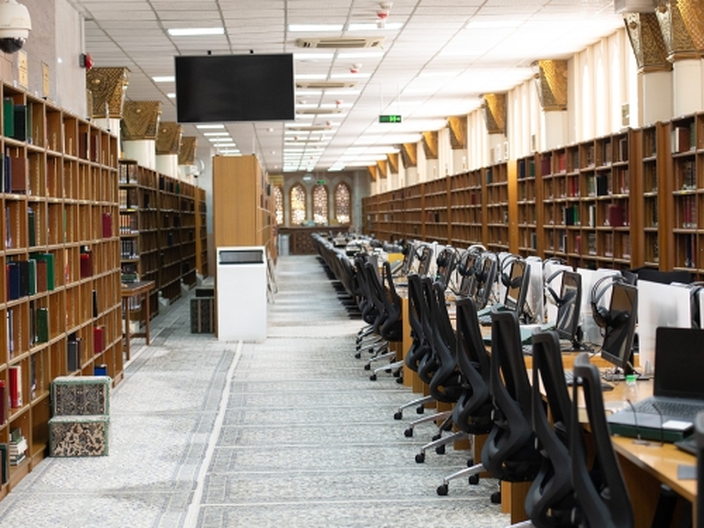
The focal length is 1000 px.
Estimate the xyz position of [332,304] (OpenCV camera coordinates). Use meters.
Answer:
(-0.32, 0.68, 16.64)

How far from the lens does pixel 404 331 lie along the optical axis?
8.69 meters

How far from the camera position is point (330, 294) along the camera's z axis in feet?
61.5

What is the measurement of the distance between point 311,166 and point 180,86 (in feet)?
91.7

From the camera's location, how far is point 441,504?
5046 mm

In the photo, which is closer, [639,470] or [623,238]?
[639,470]

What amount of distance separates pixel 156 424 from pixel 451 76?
378 inches

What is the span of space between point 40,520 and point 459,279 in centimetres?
596

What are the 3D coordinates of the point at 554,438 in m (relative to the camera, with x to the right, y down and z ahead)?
(0.69, 0.60, 3.41)

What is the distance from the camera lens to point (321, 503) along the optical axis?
509 centimetres

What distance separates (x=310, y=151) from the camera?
97.8 feet

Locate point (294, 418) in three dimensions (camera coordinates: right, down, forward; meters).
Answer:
(-0.41, 1.12, 7.27)

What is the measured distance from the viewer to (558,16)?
10892 mm

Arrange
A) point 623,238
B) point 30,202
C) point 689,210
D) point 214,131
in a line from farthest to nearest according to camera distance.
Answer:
1. point 214,131
2. point 623,238
3. point 689,210
4. point 30,202

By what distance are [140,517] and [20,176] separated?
204 centimetres

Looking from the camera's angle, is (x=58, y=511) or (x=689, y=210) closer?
(x=58, y=511)

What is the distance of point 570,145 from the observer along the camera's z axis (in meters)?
12.6

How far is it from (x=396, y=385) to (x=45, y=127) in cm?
386

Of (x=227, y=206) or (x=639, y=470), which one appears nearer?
(x=639, y=470)

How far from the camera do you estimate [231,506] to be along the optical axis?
16.7 ft

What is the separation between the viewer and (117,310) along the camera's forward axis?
8984mm

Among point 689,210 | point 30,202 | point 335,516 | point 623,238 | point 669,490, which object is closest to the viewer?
point 669,490

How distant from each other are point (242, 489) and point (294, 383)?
3472mm
